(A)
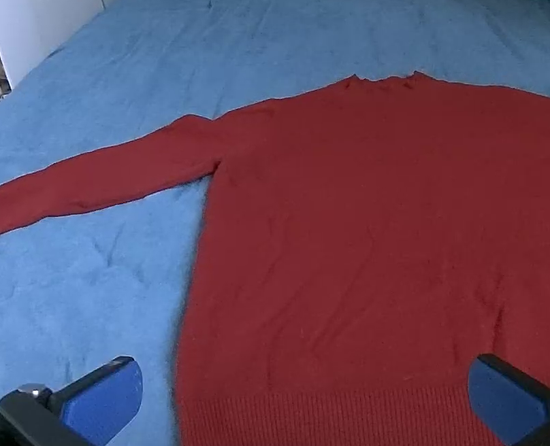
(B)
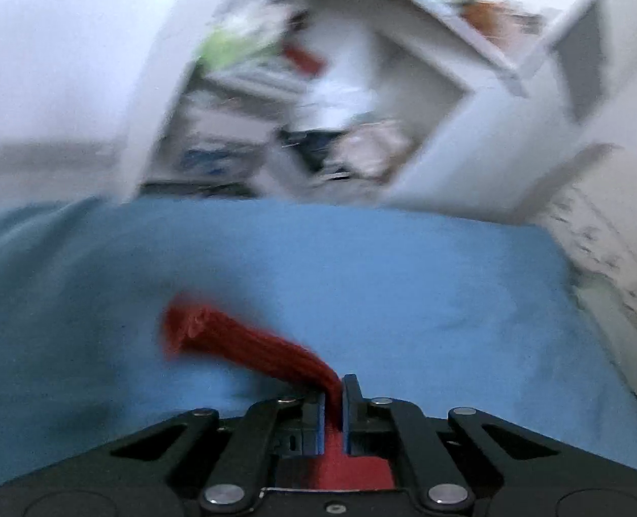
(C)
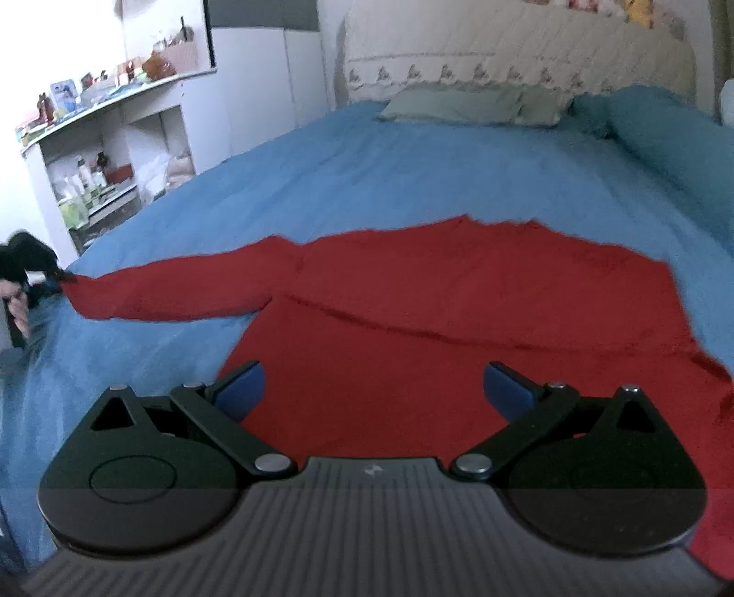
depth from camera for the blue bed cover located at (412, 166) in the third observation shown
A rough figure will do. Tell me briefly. I'd estimate 29 in.
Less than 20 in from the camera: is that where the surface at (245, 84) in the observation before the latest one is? Nope
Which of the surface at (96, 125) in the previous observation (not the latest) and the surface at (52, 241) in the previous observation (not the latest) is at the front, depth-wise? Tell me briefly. The surface at (52, 241) in the previous observation (not the latest) sits closer.
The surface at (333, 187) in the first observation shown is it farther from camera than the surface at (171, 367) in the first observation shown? Yep
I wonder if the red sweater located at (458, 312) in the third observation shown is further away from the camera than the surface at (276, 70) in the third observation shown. Nope
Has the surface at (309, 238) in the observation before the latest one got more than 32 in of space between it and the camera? Nope
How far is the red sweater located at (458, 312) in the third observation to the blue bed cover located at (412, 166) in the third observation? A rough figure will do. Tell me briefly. About 21 in, straight-line.
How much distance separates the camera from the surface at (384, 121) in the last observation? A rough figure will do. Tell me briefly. Close to 47 in.
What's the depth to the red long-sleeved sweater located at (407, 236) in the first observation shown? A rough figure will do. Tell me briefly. 18 in, roughly.
